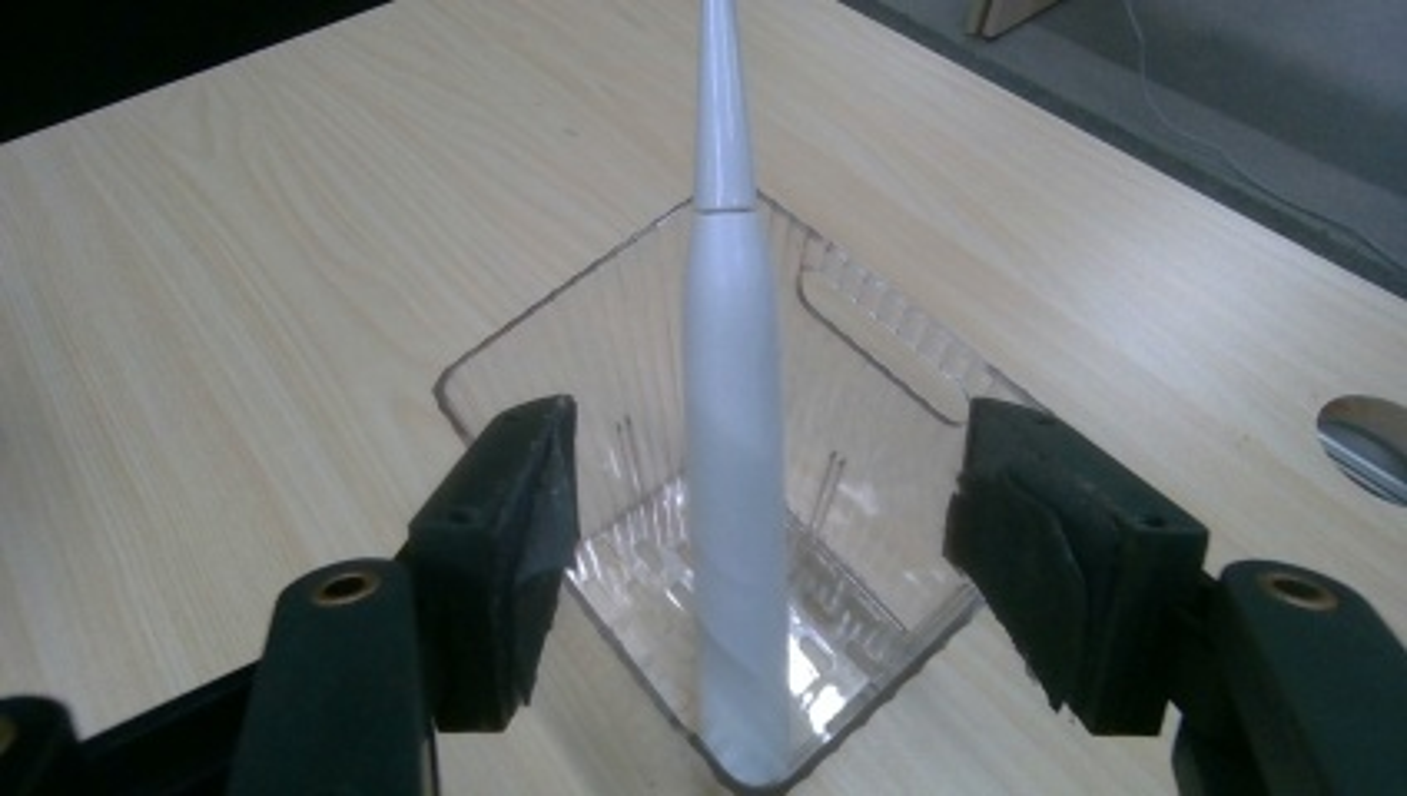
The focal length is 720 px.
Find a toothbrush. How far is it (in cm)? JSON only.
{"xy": [735, 469], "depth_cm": 17.0}
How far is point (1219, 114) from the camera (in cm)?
148.4
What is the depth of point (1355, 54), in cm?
159.8
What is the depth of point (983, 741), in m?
0.21
